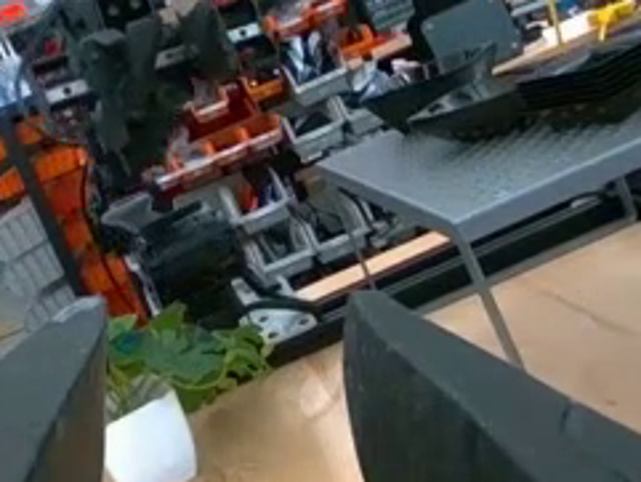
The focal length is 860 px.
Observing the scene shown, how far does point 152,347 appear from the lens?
59.7 centimetres

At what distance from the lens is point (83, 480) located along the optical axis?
0.084m

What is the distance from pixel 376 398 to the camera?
97 millimetres

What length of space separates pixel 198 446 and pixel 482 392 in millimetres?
600

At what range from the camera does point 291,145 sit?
89.93 inches

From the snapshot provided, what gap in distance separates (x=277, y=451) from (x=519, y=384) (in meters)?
0.537

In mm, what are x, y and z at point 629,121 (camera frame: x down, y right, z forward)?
(-60, 148, 465)

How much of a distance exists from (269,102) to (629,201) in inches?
62.11

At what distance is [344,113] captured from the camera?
2.257 metres

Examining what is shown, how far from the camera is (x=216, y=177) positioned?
7.484ft

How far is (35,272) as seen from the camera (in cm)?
258.4

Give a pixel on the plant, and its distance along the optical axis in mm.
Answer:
(179, 352), 602 mm

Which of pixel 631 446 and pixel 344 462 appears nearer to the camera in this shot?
pixel 631 446

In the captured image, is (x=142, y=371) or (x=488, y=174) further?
(x=142, y=371)

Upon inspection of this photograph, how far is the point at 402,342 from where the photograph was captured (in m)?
0.094

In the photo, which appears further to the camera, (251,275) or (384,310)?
(251,275)

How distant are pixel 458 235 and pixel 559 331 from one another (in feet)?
0.776

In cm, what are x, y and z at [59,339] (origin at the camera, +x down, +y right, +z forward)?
(1.0, -2.7, 8.8)
